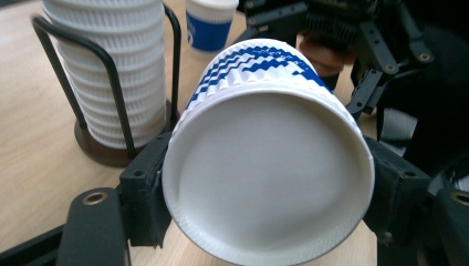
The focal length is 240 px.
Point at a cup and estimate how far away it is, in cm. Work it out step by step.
Pixel: (209, 13)
Edges: (187, 28), (229, 28)
Size in pixels = 229 − 187 = 42 px
Physical size ≈ 6.4 cm
Depth = focal length × physical size ÷ size in pixels = 240 × 6.4 ÷ 42 = 36.6 cm
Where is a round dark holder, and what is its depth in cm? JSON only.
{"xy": [113, 157], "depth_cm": 23.0}
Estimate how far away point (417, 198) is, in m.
0.067
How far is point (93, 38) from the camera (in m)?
0.154
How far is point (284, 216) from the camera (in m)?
0.077
